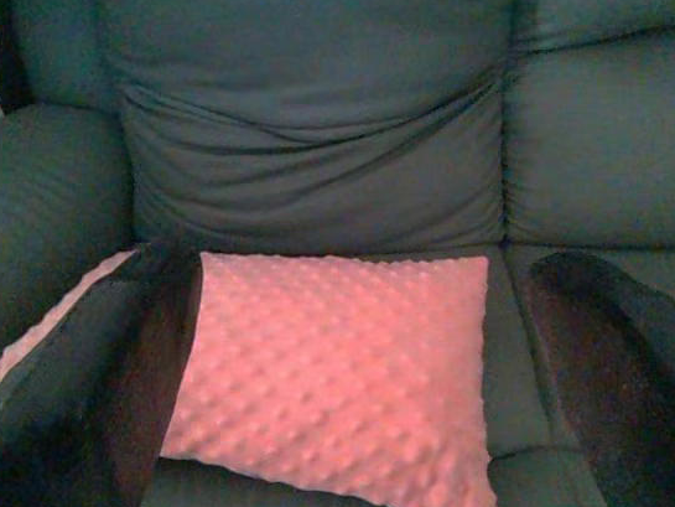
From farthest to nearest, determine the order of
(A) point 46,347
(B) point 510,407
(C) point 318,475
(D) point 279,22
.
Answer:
(D) point 279,22, (B) point 510,407, (C) point 318,475, (A) point 46,347

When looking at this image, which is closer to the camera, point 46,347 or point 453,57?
point 46,347

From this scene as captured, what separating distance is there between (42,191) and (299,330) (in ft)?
1.213

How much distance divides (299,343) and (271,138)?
271 millimetres

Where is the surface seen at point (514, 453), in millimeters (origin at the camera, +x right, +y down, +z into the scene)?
(142, 160, 412)

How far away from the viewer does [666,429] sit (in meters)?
0.066

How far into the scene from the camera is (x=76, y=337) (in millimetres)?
63

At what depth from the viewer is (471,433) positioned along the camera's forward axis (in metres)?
0.341

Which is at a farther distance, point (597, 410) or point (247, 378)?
point (247, 378)

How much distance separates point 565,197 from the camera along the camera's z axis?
570 millimetres

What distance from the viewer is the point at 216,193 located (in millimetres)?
576

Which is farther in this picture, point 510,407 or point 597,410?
point 510,407

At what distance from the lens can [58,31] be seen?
0.612 m

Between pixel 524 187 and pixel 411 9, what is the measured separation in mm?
237

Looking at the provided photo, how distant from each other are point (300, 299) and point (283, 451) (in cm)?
11.4

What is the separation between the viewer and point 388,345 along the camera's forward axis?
1.199 feet

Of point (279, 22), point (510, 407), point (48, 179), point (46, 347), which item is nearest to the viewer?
point (46, 347)

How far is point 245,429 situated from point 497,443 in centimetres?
20.5

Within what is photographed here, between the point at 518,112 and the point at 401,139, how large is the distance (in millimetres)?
140

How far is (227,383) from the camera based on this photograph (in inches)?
14.01

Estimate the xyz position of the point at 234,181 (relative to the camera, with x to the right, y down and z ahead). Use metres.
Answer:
(-0.118, -0.082, 0.569)

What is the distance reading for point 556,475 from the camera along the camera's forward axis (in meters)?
0.390

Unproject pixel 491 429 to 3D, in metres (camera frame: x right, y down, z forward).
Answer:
(0.125, 0.144, 0.420)
